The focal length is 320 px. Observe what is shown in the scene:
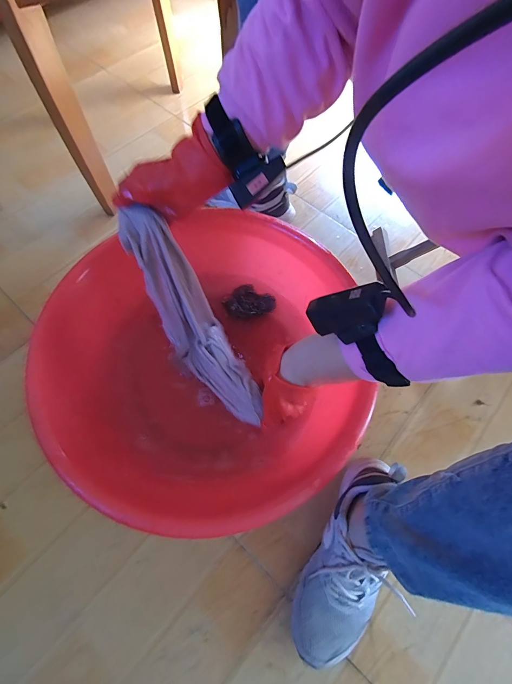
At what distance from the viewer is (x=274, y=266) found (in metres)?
0.556

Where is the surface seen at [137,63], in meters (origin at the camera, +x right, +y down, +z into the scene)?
(-0.363, -0.850, 0.969)

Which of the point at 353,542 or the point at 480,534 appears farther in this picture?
the point at 353,542

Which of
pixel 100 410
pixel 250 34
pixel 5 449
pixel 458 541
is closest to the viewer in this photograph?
pixel 458 541

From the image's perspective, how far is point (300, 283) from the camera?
1.780 feet

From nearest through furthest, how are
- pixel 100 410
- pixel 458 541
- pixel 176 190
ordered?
pixel 458 541 → pixel 176 190 → pixel 100 410

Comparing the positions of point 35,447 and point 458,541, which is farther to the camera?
point 35,447

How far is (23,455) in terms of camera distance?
1.687 ft

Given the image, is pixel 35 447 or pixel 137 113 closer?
pixel 35 447

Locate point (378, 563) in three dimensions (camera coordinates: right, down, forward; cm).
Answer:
(14.2, 25.9, 37.0)

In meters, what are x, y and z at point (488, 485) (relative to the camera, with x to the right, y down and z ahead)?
(0.162, 0.100, 0.221)

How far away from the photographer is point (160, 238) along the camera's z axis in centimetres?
43.0

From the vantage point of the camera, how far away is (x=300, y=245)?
515mm

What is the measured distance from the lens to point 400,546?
0.307 metres

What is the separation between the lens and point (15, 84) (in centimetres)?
91.0

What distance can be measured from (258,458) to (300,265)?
12.24 inches

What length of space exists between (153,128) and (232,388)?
2.596 feet

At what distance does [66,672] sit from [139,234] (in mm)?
574

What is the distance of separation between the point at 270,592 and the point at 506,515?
364mm

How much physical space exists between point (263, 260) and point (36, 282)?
467 millimetres

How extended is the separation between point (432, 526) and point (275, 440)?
222mm

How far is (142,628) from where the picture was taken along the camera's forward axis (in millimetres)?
430

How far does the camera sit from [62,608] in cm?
43.7
